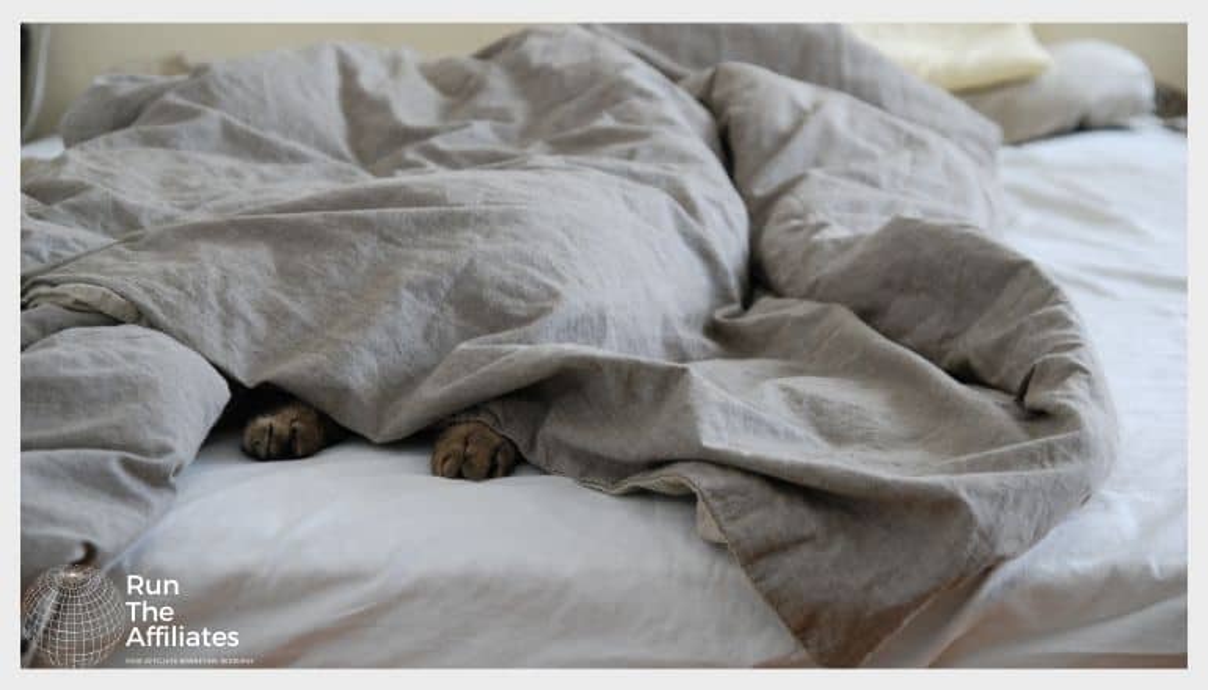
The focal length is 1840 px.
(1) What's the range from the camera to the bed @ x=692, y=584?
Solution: 973 mm
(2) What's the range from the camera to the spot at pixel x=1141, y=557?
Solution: 992 mm
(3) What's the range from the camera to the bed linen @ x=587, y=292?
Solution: 1106 mm
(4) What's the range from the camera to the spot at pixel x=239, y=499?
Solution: 1003 mm
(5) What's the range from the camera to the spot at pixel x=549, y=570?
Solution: 972 mm
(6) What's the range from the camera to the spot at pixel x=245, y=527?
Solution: 984 mm
